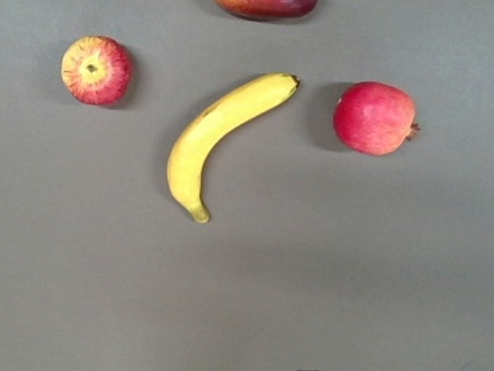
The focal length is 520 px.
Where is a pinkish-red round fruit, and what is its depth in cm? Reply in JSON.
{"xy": [374, 114], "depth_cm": 51.3}
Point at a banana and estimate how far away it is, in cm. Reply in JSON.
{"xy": [267, 91], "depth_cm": 54.7}
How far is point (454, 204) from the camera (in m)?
0.598
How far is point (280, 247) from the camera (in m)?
0.620
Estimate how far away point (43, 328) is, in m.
0.660
